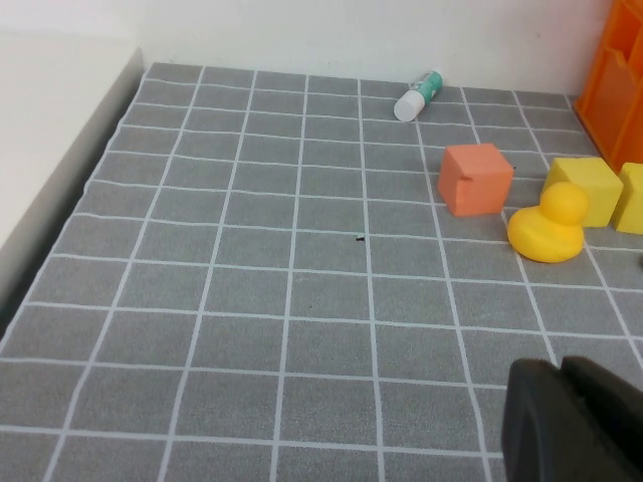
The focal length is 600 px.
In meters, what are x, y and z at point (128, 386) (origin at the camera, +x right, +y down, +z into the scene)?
(-0.103, 0.076, 0.332)

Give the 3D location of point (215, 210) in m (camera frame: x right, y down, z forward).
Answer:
(-0.076, -0.028, 0.454)

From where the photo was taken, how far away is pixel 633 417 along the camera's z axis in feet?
0.29

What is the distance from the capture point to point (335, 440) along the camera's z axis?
313 mm

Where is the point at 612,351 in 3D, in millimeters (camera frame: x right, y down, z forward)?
(179, 64, 370)

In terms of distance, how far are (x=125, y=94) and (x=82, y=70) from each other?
4.3 centimetres

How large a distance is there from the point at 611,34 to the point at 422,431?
425 mm

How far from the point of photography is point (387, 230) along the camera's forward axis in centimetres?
44.9

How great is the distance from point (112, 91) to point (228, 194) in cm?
18.8

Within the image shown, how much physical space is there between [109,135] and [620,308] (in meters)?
0.44

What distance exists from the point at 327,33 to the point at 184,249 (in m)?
0.30

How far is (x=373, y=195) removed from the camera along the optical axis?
483mm

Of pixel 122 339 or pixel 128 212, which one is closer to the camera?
pixel 122 339

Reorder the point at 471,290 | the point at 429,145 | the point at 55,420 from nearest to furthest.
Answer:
the point at 55,420 < the point at 471,290 < the point at 429,145

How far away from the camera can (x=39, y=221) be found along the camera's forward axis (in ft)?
1.44

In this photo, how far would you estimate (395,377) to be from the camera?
1.134 feet

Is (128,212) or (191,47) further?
(191,47)

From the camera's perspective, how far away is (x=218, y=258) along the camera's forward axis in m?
0.41

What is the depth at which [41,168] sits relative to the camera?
0.46 m

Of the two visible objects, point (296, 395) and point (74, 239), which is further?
point (74, 239)

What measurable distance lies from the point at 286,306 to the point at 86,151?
9.78 inches

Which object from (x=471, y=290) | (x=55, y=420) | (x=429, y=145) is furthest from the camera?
(x=429, y=145)

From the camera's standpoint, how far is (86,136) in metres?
0.52
